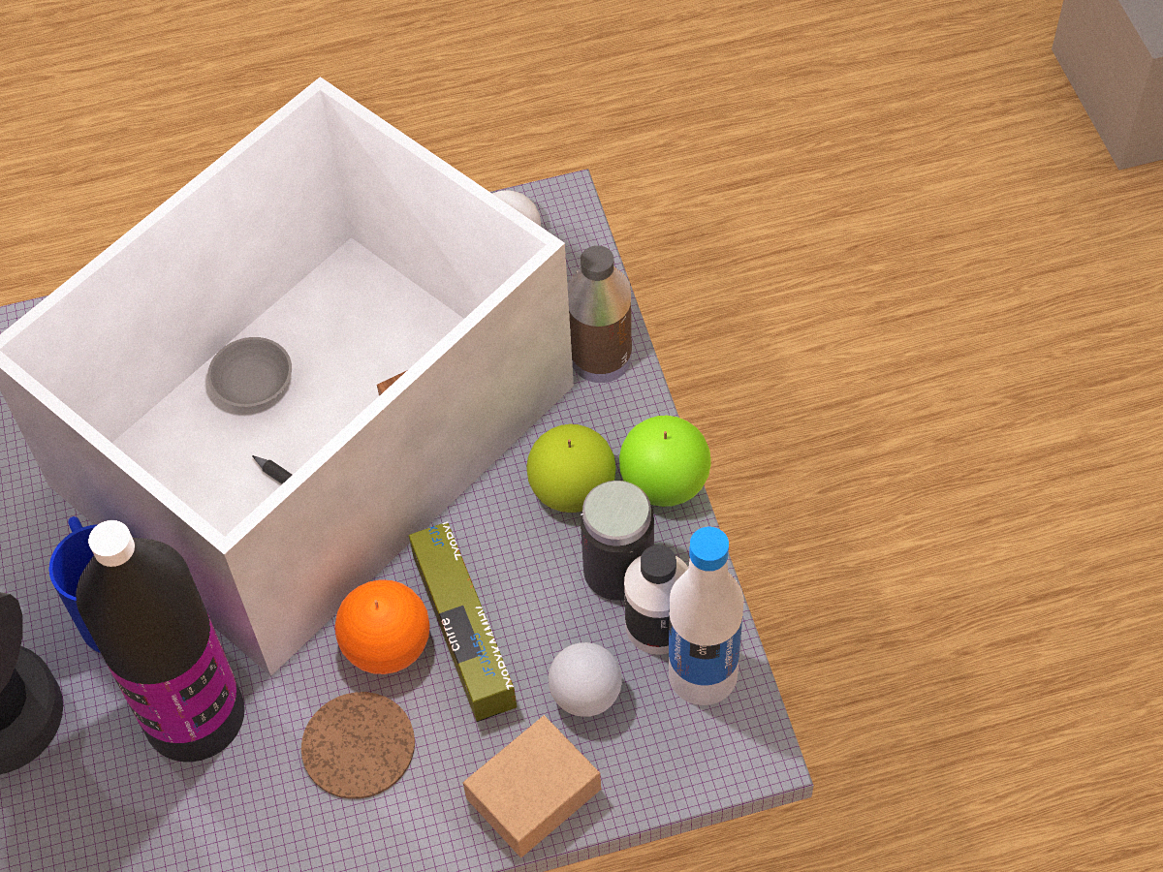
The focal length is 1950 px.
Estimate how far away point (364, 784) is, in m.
1.643
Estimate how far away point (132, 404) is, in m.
1.827
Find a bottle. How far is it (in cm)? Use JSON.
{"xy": [159, 643], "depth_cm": 148.4}
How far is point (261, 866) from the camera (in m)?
1.611
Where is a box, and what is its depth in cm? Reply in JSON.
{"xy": [532, 786], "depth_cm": 160.2}
